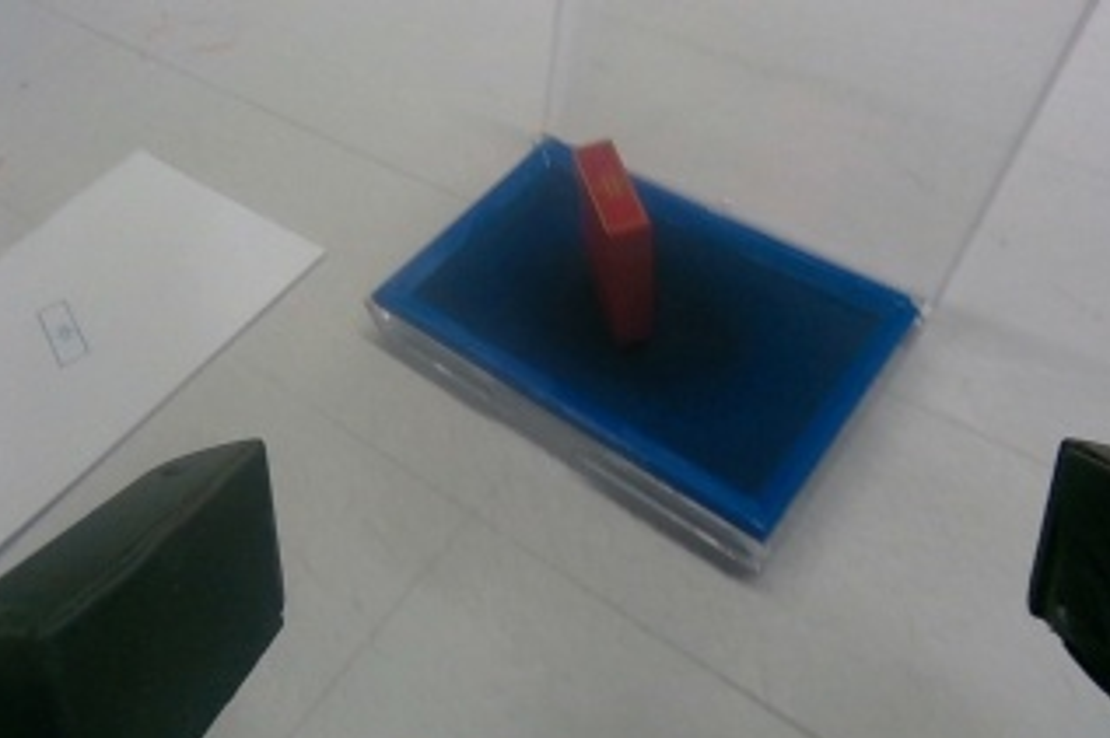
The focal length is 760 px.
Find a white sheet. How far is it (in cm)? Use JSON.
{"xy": [54, 348], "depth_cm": 24.7}
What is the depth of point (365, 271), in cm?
25.3
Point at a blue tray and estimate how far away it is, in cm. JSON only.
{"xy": [772, 473], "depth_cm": 18.4}
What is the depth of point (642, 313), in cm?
19.8
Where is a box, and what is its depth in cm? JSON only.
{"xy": [667, 369], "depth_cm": 20.2}
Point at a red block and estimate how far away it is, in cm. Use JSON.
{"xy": [614, 236], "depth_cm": 17.3}
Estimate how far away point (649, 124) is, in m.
0.274
